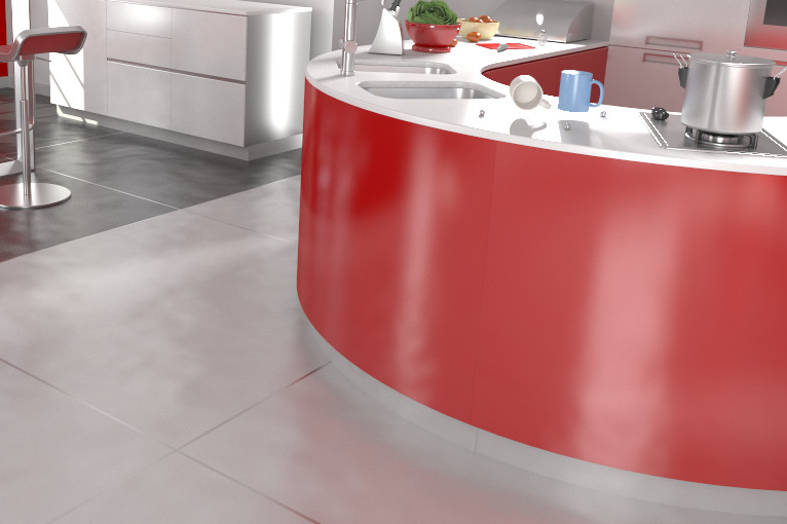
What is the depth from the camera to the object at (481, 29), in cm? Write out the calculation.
Edge pixels: (459, 29), (498, 29)
True span across the view ≈ 18.2 cm
Apparent span = 498 - 459 = 39 px
Focal length ≈ 910 px
Depth = focal length · true span / apparent span = 910 · 18.2 / 39 = 424.7 cm
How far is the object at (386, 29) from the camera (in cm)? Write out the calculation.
Edge pixels: (383, 7), (383, 54)
True span across the view ≈ 18.2 cm
Apparent span = 54 - 7 = 47 px
Depth = focal length · true span / apparent span = 910 · 18.2 / 47 = 352.4 cm
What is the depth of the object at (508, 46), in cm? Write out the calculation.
Edge pixels: (477, 45), (533, 46)
True span across the view ≈ 24.3 cm
Apparent span = √((533 - 477)² + (46 - 45)²) = 56 px
Depth = focal length · true span / apparent span = 910 · 24.3 / 56 = 394.9 cm
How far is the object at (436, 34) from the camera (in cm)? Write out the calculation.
Edge pixels: (405, 26), (459, 29)
True span across the view ≈ 22.3 cm
Apparent span = √((459 - 405)² + (29 - 26)²) = 54 px
Depth = focal length · true span / apparent span = 910 · 22.3 / 54 = 375.8 cm
